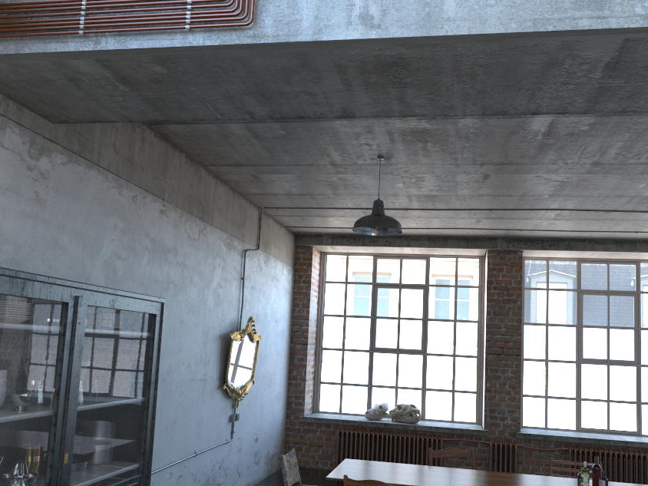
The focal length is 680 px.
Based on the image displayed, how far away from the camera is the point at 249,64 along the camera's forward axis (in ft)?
11.6

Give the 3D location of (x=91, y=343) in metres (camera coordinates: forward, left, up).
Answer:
(4.16, 1.43, -0.62)

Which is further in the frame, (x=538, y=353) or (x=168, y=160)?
(x=538, y=353)

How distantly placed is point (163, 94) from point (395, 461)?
26.9ft

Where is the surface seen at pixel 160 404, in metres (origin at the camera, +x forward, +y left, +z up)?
(6.46, 1.57, -1.54)

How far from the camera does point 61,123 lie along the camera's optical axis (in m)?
4.79

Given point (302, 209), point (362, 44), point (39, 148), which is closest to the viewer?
point (362, 44)

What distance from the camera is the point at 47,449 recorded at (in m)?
3.72

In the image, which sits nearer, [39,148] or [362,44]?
[362,44]

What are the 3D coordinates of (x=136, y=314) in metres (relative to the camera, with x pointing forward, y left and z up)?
(4.74, 1.31, -0.50)

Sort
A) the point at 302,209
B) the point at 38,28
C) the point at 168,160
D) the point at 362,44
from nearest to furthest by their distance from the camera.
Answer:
1. the point at 362,44
2. the point at 38,28
3. the point at 168,160
4. the point at 302,209

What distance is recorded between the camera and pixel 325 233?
37.7 ft

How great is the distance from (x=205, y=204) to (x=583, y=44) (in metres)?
5.08

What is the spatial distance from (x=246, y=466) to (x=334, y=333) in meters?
3.55

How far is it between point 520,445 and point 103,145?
26.2 ft

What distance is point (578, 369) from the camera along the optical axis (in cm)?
1131

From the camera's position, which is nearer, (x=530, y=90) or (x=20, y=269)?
(x=530, y=90)

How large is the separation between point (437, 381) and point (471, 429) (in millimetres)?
1239

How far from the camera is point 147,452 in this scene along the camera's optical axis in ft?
16.0

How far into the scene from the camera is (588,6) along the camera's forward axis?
3.02 metres

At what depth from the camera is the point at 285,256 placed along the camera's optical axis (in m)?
11.1

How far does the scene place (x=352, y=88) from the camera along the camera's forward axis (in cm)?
381

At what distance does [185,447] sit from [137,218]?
2.64 metres
